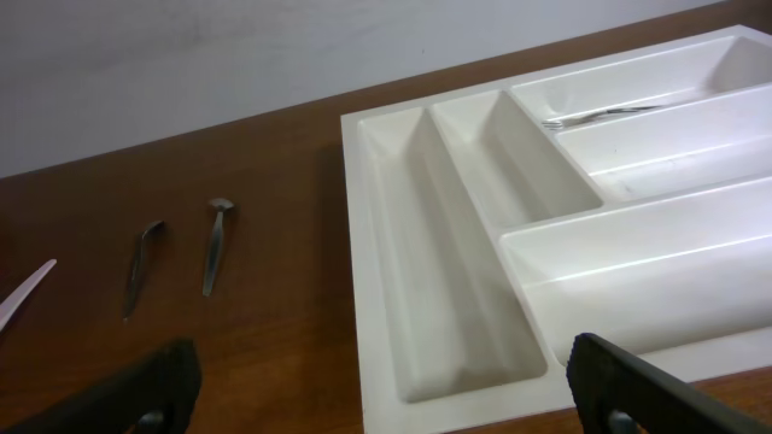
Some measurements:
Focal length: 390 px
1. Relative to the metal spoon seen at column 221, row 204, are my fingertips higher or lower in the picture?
Lower.
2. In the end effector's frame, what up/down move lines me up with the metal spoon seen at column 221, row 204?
Down 4.0 inches.
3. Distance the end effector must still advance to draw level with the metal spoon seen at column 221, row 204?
12.5 inches.
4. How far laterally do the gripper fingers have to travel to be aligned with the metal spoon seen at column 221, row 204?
Left 7.2 inches.
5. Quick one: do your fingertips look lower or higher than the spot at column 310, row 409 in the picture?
Higher.
